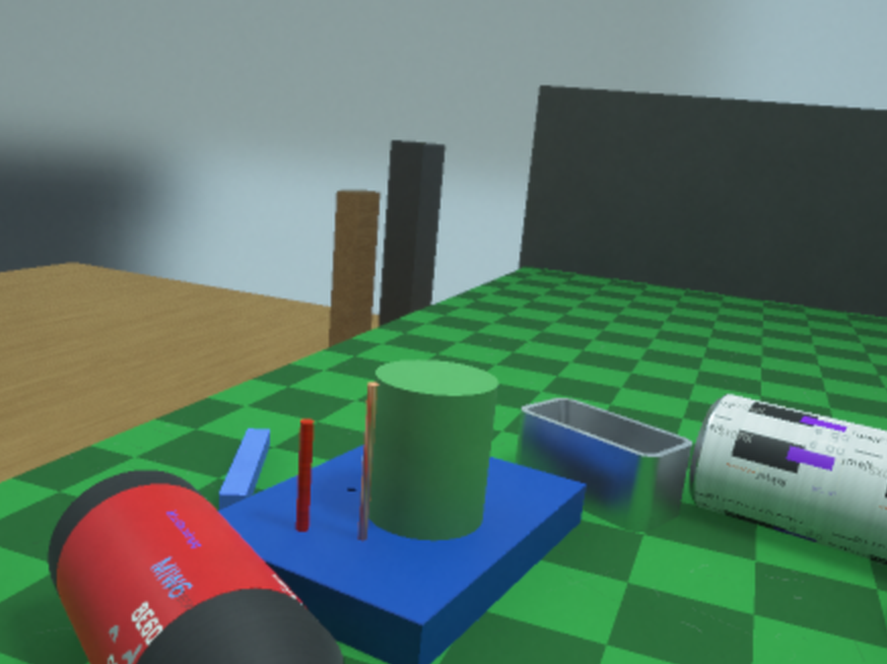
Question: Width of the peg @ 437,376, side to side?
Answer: 0.05 m.

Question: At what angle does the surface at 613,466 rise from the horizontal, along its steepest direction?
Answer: 90°.

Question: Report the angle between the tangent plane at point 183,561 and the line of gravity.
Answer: 80°.

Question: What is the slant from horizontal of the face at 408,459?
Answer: 90°.

